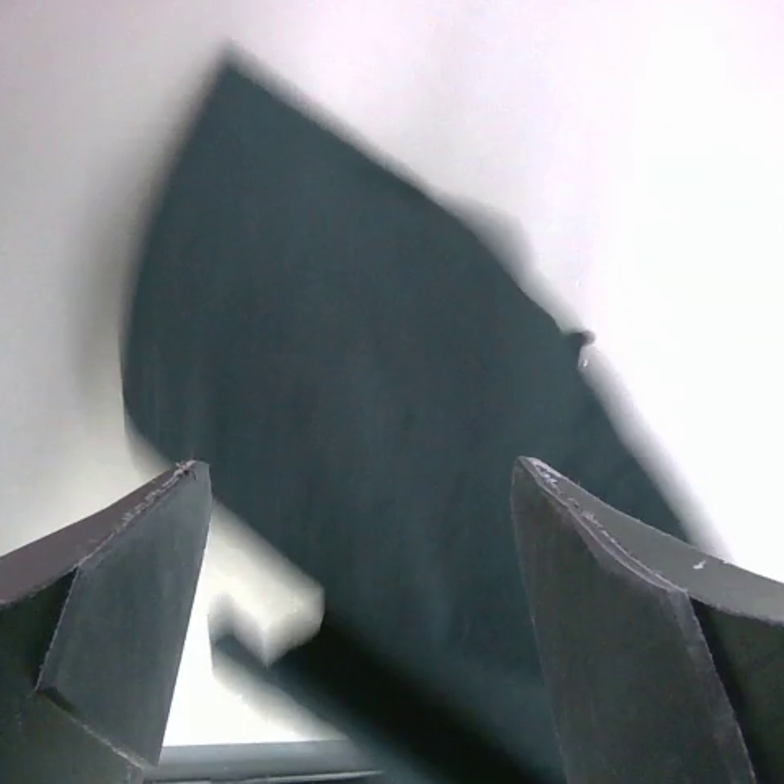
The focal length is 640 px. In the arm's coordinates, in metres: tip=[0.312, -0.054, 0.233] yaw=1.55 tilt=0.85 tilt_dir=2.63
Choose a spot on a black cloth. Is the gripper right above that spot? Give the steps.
Black cloth: at (334, 343)
Going straight down, the gripper lands at: (176, 379)
Gap right in the image ≈ 0.084 m
Gap up in the image ≈ 0.017 m
Image right, in the arm's axes = (cos(yaw), sin(yaw)) = (cos(1.55), sin(1.55)) = (0.021, 1.000)
Image up, in the arm's axes = (-sin(yaw), cos(yaw)) = (-1.000, 0.021)
Move = gap right × image right + gap up × image up = 0.084 × (0.021, 1.000) + 0.017 × (-1.000, 0.021) = (-0.015, 0.084) m
New position = tip + move = (0.312, -0.054) + (-0.015, 0.084) = (0.297, 0.030) m
Distance to move = √((-0.015)² + 0.084²) = 0.085 m
Lined up (within 0.02 m)? 0.085 ≥ 0.02, so no
